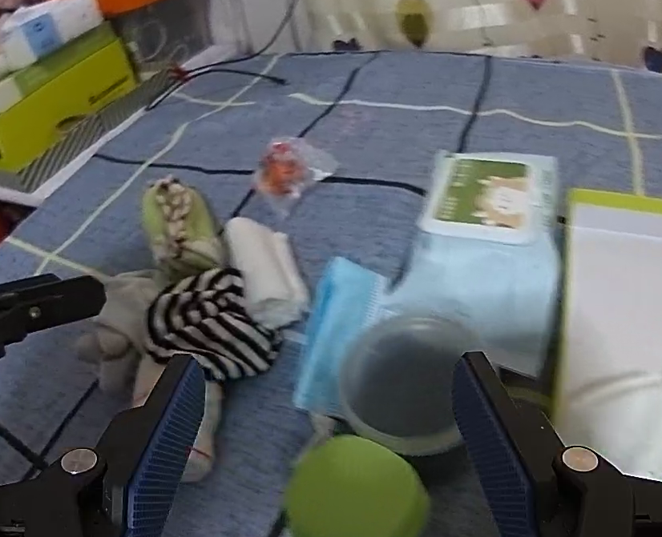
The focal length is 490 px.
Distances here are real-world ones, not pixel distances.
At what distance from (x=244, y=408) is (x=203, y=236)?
14.4cm

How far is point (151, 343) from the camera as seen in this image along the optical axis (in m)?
0.26

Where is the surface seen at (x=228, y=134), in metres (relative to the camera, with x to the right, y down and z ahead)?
(-0.115, -0.149, 0.531)

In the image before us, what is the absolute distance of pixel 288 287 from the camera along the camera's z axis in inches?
12.12

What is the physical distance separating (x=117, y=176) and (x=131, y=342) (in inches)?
11.66

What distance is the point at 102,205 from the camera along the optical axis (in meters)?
0.48

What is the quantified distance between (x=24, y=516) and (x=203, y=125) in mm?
550

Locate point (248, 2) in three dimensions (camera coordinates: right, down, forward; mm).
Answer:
(-148, -477, 786)

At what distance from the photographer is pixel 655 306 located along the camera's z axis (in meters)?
0.27

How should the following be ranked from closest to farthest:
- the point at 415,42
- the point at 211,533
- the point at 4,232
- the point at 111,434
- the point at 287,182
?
1. the point at 111,434
2. the point at 211,533
3. the point at 287,182
4. the point at 415,42
5. the point at 4,232

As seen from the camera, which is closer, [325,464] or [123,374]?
[325,464]

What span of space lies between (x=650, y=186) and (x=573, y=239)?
0.355 feet

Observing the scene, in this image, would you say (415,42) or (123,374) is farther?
(415,42)

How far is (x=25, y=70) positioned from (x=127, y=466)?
26.91 inches

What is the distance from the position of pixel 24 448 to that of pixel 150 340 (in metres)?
0.14

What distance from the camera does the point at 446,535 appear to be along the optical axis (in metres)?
0.21

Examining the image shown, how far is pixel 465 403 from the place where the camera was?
0.349ft

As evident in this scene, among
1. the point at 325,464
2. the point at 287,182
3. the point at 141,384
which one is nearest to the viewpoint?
the point at 325,464

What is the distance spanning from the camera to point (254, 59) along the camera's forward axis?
28.05 inches

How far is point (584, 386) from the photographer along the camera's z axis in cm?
24.4

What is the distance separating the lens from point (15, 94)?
1.789 ft

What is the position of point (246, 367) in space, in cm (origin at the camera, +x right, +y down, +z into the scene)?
(-4.9, 5.8, 28.0)
